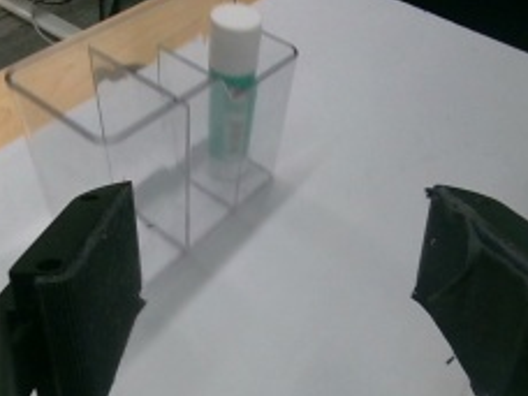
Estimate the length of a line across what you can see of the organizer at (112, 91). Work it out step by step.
Physical size ≈ 13.7 cm
Edge pixels: (44, 192), (293, 68)
Size in pixels = √((293 - 44)² + (192 - 68)²) = 278 px
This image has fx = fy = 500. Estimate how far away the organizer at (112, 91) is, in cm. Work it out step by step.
Distance = focal length × physical size / size in pixels = 500 × 13.7 / 278 = 24.6 cm
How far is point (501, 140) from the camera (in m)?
0.368
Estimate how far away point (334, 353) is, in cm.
24.9
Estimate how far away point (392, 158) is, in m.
0.343
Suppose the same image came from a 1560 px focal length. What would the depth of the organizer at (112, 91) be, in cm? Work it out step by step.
Distance = focal length × physical size / size in pixels = 1560 × 13.7 / 278 = 76.9 cm
